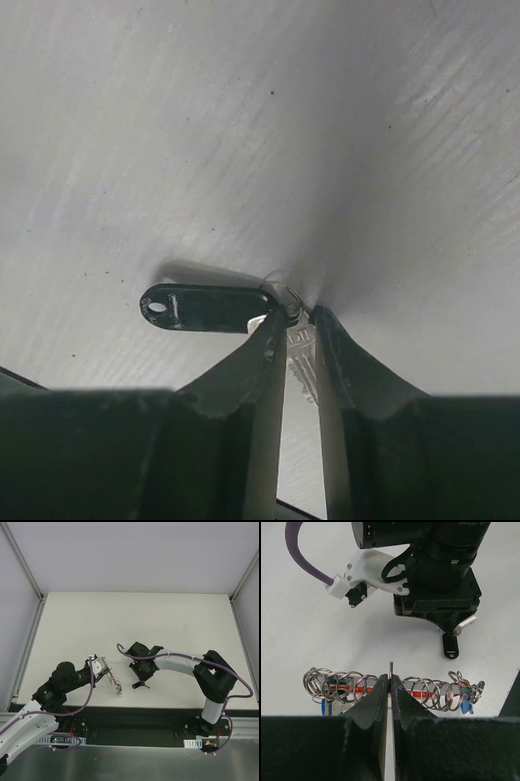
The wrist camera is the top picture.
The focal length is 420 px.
How far left or right should I steer the arm to line up with the black-headed key at column 206, row 306?
=> left: 1.3 in
camera to the black-headed key at column 206, row 306 distance pls
=> 5.8 in
